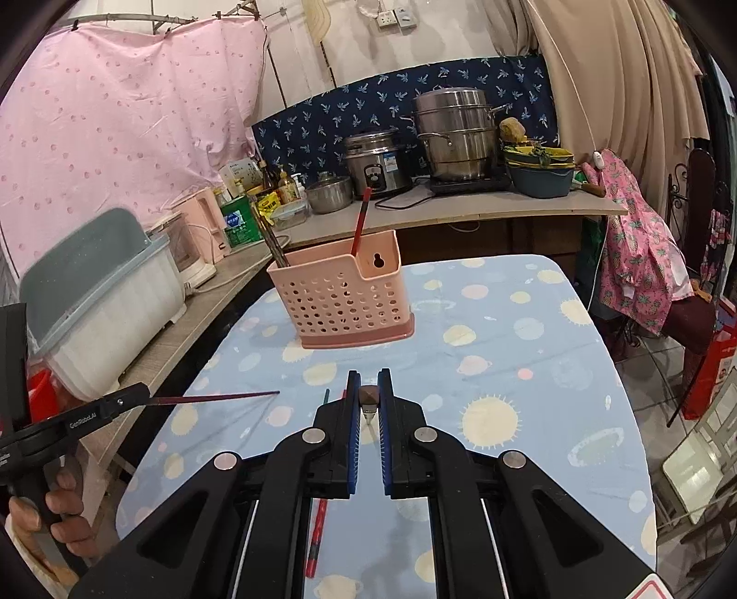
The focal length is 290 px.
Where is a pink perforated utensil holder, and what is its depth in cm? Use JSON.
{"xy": [341, 300], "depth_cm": 39.2}
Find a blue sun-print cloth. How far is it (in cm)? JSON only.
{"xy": [505, 361], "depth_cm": 32.6}
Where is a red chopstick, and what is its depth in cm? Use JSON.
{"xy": [367, 192], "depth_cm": 36.6}
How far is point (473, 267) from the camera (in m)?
0.535
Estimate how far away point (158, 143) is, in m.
0.660
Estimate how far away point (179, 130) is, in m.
0.751
